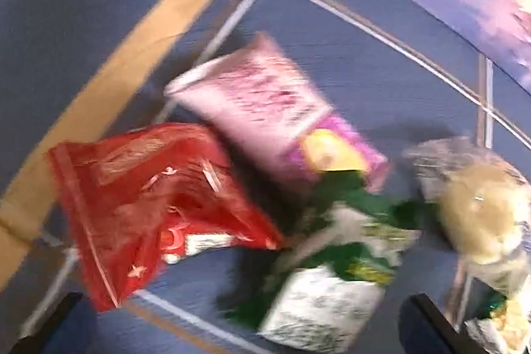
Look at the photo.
- If you cropped inward from the right edge of this photo, which would be cut off first, the red crinkled packet seen at [151, 197] or the green pack seen at [326, 284]?
- The green pack
- If this image loads line by line from the bottom up, which of the green pack seen at [326, 284] or the red crinkled packet seen at [151, 197] appears on screen first?
- The green pack
- With the camera looking straight north, which compass direction, east or west, leads from the red crinkled packet seen at [151, 197] toward the pink packet seen at [254, 94]?
- East
- If the image is revealed gradually from the bottom up, which of the red crinkled packet seen at [151, 197] or the green pack seen at [326, 284] appears first?
- The green pack
